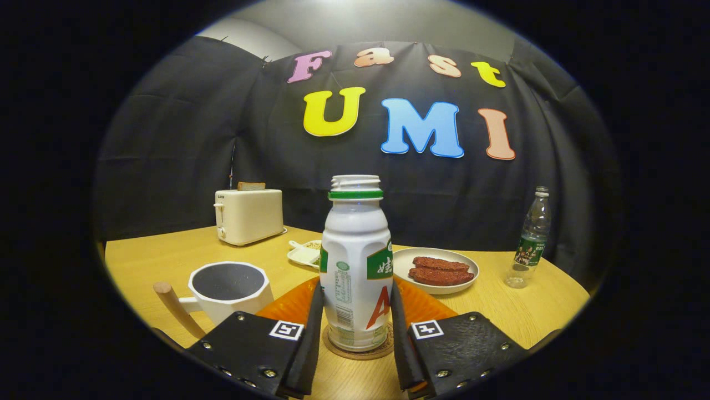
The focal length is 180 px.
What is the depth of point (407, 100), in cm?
55.9
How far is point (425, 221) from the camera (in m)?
0.611
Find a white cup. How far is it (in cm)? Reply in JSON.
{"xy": [230, 288], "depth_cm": 13.8}
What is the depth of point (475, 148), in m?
0.523
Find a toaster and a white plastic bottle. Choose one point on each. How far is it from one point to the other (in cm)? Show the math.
Toaster: at (247, 209), depth: about 42.9 cm
White plastic bottle: at (356, 242), depth: about 10.1 cm
Gap in the image plane: about 29.8 cm
Depth gap = 42.9 - 10.1 = 32.8 cm
Distance = sqrt(gap in the image plane^2 + depth gap^2) = sqrt(29.8^2 + 32.8^2) = 44.3 cm
